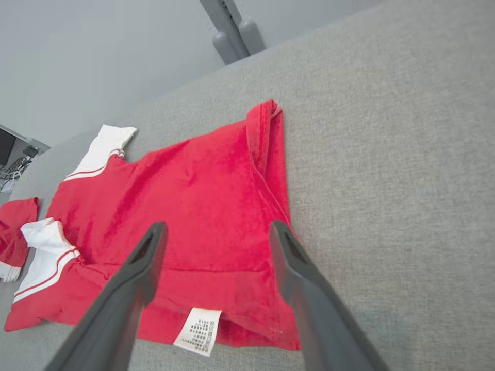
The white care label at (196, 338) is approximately 2.4 centimeters in width.
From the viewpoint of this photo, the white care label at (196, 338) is 16.8 centimeters away.
